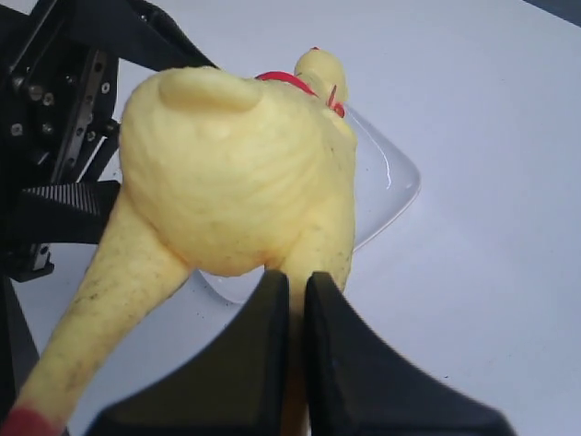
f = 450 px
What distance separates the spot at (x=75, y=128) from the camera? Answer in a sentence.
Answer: From the viewpoint of this photo, the spot at (x=75, y=128) is 193 millimeters away.
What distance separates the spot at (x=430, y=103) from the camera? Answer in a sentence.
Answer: From the viewpoint of this photo, the spot at (x=430, y=103) is 530 millimeters away.
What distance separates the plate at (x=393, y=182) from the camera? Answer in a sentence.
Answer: From the viewpoint of this photo, the plate at (x=393, y=182) is 472 millimeters away.
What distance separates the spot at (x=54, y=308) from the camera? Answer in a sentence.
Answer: From the viewpoint of this photo, the spot at (x=54, y=308) is 433 millimeters away.
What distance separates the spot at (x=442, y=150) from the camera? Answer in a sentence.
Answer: From the viewpoint of this photo, the spot at (x=442, y=150) is 493 millimeters away.
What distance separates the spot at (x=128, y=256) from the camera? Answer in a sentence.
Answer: From the viewpoint of this photo, the spot at (x=128, y=256) is 125 millimeters away.
